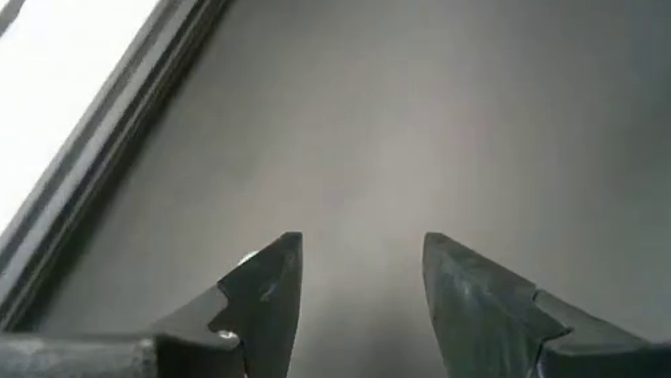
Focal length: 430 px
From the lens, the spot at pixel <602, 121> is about 19.7 cm away.
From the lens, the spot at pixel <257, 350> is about 6.3 cm away.
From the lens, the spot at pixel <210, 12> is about 23.6 cm away.
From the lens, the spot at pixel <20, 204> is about 20.7 cm away.
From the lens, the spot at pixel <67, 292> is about 19.1 cm away.
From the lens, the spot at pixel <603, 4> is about 21.8 cm away.
